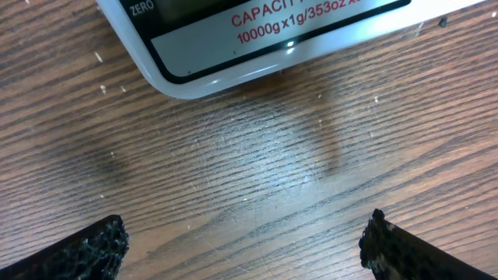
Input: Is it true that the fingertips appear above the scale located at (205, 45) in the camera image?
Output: No
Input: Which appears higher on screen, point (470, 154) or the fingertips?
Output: Point (470, 154)
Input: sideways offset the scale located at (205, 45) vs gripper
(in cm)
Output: Left by 1.1 cm
